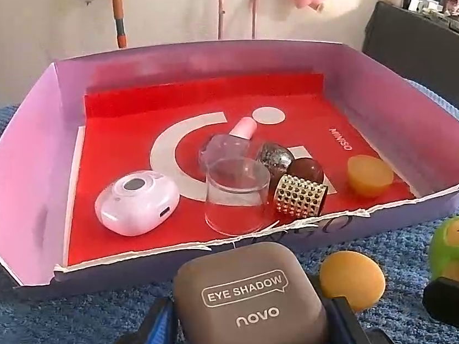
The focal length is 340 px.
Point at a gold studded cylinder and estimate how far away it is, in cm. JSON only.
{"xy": [300, 196], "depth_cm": 20.7}
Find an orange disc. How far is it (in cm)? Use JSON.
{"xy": [370, 176], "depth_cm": 23.5}
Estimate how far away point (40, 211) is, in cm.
20.0
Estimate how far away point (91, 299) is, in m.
0.17
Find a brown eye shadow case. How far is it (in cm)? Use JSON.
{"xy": [249, 309], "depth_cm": 10.7}
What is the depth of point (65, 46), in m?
1.09
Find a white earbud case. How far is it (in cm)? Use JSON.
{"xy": [136, 202], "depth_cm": 18.7}
